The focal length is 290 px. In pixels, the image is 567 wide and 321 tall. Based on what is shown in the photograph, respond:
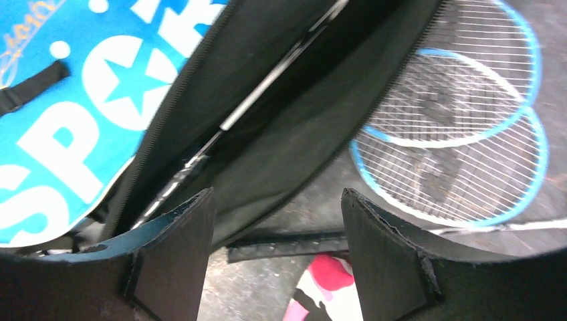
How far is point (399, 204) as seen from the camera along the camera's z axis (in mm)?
341

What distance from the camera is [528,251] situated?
1.150 ft

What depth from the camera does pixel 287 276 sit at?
34.0 centimetres

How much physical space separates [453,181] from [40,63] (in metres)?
0.481

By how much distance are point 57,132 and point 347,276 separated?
1.164 feet

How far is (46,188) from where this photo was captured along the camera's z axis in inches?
12.35

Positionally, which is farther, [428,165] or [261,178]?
[428,165]

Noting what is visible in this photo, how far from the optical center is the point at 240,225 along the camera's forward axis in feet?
0.983

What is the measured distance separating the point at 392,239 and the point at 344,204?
0.208 feet

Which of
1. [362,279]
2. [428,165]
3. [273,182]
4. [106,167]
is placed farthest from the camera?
[428,165]

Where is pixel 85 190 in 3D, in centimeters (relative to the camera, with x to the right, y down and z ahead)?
(-21.4, 3.2, 31.4)

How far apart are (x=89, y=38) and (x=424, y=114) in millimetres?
384

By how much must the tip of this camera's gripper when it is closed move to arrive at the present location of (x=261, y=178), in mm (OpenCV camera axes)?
(-19, 1, 143)

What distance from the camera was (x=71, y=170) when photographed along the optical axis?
31.4 centimetres

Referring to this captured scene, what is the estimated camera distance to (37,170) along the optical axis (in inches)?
12.32

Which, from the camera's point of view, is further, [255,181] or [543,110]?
[543,110]

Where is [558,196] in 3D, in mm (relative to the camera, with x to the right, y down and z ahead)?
(339, 43, 352)

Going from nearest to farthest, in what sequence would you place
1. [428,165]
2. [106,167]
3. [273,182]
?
[273,182] → [106,167] → [428,165]

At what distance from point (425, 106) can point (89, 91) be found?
0.382 m

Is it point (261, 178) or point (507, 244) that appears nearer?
point (261, 178)

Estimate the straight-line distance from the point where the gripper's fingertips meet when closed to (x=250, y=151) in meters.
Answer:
0.151

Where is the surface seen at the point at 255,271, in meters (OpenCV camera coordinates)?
(-0.032, 0.130, 0.339)

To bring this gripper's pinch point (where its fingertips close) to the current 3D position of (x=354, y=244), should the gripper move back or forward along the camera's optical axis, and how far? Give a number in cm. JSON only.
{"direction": "back", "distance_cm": 2.4}

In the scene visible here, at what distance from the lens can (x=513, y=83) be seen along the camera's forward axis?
350mm

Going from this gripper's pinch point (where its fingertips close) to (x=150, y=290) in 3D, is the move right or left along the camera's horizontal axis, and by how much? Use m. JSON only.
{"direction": "left", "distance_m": 0.032}

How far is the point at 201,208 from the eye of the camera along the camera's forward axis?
12.0 centimetres

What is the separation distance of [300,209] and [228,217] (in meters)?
0.088
